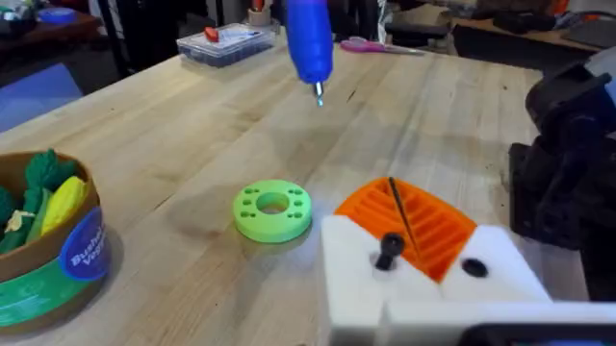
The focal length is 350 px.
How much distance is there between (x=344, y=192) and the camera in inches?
17.49

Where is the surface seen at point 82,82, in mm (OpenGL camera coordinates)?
(-1709, 723, -2683)

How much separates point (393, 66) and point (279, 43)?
0.960ft

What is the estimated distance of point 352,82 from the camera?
28.46 inches

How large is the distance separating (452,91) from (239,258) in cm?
56.6

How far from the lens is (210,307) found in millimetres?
313

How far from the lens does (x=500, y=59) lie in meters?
1.244

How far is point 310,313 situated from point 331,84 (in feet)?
1.663

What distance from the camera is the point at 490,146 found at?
0.549 meters

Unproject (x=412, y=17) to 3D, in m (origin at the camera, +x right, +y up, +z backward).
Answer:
(0.505, 0.750, -1.653)

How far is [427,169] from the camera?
1.614 ft

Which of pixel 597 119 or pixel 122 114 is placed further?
pixel 122 114

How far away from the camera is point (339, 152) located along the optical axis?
515 millimetres

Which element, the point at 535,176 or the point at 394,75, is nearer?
the point at 535,176

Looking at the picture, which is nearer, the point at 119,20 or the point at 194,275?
the point at 194,275

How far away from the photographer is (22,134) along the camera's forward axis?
1.708 feet

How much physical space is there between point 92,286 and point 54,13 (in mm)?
1441

